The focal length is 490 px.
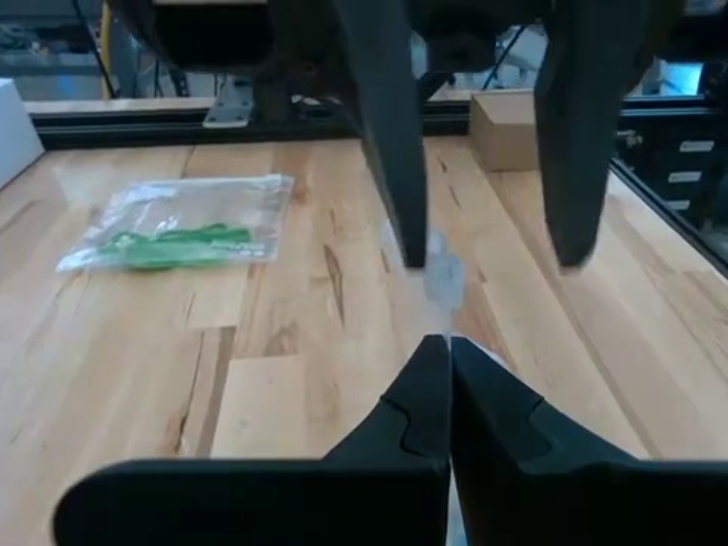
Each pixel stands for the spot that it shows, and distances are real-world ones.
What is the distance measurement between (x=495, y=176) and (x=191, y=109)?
391mm

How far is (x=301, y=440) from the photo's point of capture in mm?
260

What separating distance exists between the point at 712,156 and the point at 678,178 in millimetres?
48

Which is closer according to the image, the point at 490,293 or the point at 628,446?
the point at 628,446

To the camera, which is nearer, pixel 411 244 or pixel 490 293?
pixel 411 244

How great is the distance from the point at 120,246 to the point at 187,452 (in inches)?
8.47

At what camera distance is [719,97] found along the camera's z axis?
0.621 m

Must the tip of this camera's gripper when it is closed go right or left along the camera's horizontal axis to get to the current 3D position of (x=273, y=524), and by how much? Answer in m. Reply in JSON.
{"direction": "left", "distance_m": 0.025}

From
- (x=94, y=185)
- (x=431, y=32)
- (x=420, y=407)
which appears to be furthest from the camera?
(x=94, y=185)

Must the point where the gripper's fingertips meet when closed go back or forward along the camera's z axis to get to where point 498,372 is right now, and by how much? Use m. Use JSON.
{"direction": "back", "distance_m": 0.024}

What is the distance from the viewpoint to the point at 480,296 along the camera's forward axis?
349 mm

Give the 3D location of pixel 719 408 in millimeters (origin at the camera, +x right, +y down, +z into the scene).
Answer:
(202, 77, 261)

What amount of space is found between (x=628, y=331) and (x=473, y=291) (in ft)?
0.352

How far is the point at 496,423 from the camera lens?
0.066m

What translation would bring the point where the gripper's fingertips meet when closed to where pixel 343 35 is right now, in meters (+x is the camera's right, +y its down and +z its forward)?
(-0.023, -0.073, 0.002)

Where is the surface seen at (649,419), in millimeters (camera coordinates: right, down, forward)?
(158, 81, 258)

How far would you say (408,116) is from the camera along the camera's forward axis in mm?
104

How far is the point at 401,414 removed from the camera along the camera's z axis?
0.069m

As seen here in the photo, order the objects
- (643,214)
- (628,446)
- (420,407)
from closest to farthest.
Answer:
(420,407) < (628,446) < (643,214)

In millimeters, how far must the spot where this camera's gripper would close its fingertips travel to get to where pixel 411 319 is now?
225

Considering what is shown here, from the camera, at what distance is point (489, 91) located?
1.868ft

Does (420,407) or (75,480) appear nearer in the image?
(420,407)

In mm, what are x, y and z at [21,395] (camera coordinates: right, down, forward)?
(-194, 70, 293)

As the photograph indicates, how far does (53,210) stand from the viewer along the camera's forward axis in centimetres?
47.1

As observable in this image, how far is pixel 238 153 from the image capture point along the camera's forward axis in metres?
0.566

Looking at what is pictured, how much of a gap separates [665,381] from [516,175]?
0.932 ft

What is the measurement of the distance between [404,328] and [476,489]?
0.252 metres
